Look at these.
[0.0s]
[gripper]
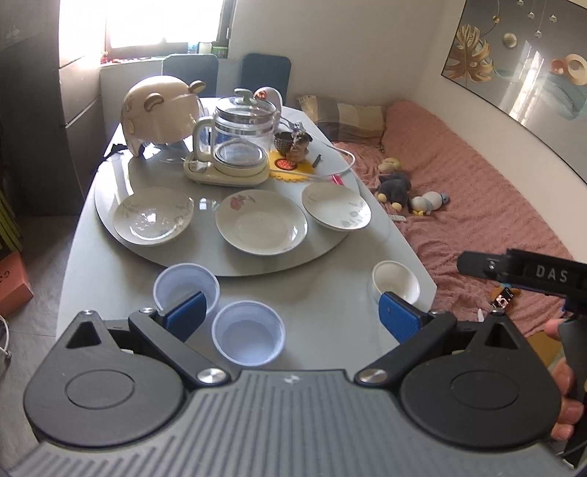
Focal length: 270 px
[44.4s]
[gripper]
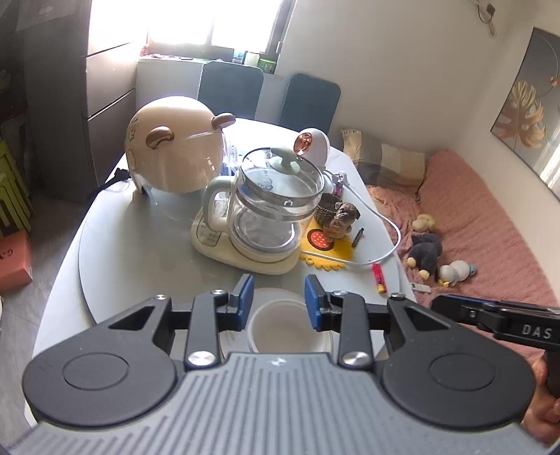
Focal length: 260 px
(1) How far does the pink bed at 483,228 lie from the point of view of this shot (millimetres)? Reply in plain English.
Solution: The depth of the pink bed at 483,228 is 1233 mm.
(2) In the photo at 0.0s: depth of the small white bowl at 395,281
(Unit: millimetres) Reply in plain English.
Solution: The z-distance from the camera to the small white bowl at 395,281 is 594 mm.
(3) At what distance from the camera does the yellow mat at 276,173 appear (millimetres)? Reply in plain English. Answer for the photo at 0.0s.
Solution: The camera sees the yellow mat at 276,173 at a depth of 781 mm.
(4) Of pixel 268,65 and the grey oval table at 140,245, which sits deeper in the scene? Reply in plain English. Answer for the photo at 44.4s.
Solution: Comparing pixel 268,65 with the grey oval table at 140,245, the object at greater depth is pixel 268,65.
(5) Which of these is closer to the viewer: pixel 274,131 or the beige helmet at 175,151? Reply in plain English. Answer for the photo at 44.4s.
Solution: Depth-wise, of pixel 274,131 and the beige helmet at 175,151, the nearer is the beige helmet at 175,151.
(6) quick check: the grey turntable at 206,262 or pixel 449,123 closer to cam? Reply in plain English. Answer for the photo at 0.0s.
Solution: Comparing the grey turntable at 206,262 with pixel 449,123, the nearer to the camera is the grey turntable at 206,262.
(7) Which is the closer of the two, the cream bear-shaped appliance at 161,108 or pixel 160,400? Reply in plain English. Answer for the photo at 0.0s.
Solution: Measured from the camera, the closer of the cream bear-shaped appliance at 161,108 and pixel 160,400 is pixel 160,400.
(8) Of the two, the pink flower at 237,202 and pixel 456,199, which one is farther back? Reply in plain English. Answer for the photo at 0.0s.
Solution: Of the pair the pink flower at 237,202 and pixel 456,199, the one farther out is pixel 456,199.
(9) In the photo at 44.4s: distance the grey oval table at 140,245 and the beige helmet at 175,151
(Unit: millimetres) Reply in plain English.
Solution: The real-world distance between the grey oval table at 140,245 and the beige helmet at 175,151 is approximately 207 mm.
